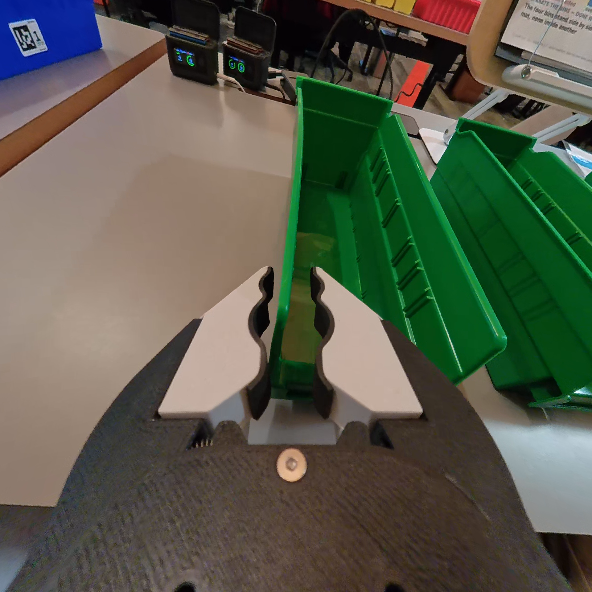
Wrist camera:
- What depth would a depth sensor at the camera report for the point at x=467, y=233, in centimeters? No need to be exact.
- 26 centimeters
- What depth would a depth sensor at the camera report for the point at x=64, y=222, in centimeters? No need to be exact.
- 22 centimeters
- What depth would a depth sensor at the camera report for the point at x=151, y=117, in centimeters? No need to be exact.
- 34 centimeters
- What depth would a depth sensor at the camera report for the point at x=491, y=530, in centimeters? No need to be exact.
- 4 centimeters
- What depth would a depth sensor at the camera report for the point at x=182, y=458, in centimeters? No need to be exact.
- 5 centimeters
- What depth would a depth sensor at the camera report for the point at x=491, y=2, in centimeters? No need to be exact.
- 29 centimeters
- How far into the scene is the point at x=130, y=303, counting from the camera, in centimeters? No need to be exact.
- 19 centimeters
